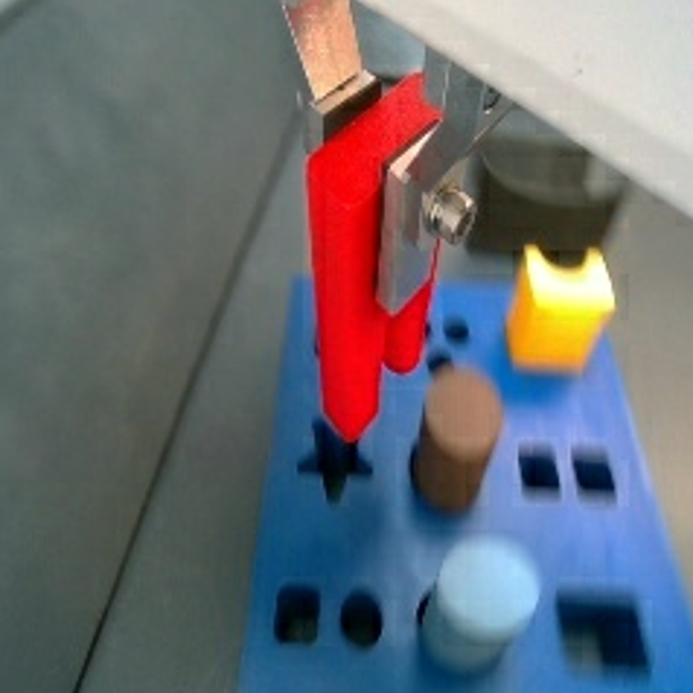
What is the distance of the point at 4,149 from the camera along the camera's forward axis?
0.292 metres

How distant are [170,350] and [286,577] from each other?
17.5cm

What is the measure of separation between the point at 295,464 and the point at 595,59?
9.36 inches

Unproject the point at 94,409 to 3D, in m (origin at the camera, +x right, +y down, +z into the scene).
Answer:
(-0.167, 0.031, 0.299)

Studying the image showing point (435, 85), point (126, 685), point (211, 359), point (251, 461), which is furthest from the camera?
point (211, 359)

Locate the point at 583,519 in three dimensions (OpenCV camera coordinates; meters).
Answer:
(0.135, 0.074, 0.258)

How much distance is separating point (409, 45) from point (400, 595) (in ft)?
1.689

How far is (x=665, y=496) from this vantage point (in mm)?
319

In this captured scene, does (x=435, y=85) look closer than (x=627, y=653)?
Yes

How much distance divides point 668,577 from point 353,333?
215 millimetres

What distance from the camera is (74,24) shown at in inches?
13.69

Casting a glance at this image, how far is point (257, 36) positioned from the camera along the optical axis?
51.6cm

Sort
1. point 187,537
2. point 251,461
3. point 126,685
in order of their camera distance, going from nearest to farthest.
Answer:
point 126,685 < point 187,537 < point 251,461

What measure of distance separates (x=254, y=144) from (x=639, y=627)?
0.436 meters

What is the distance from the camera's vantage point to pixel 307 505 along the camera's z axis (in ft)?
0.862

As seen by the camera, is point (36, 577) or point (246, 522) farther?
point (246, 522)

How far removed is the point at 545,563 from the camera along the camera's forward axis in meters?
0.247

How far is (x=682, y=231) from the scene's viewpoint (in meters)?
0.451

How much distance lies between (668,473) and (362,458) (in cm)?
22.7

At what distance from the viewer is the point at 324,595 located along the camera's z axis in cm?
23.9

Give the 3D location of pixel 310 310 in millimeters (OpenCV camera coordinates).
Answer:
(-27, -20, 335)

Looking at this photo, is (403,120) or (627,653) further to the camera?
(627,653)

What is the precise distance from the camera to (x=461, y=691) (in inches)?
8.56
